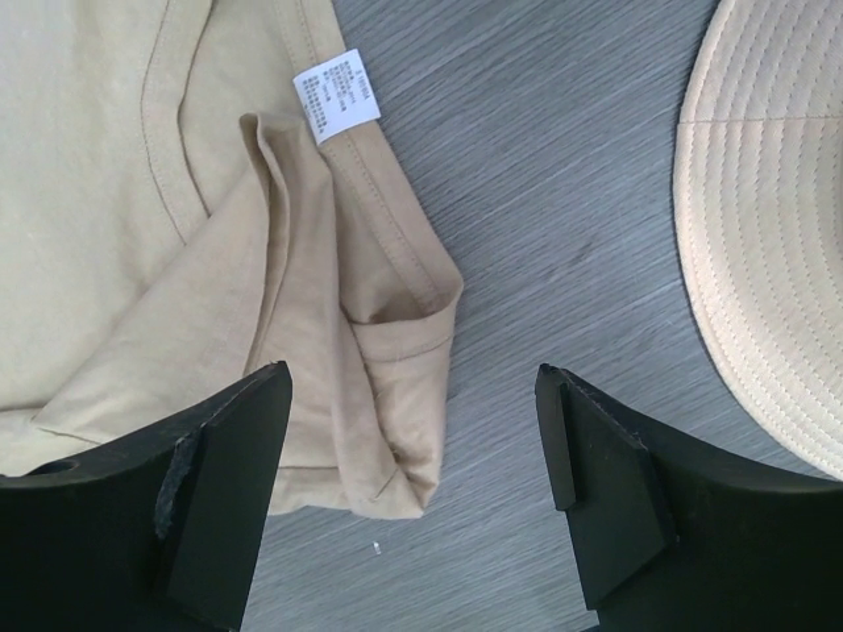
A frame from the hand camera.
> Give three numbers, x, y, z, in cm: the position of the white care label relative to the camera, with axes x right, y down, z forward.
[-3.8, -9.6, 22.0]
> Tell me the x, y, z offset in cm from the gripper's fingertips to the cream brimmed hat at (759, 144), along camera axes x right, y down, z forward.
[13.0, -8.3, 4.5]
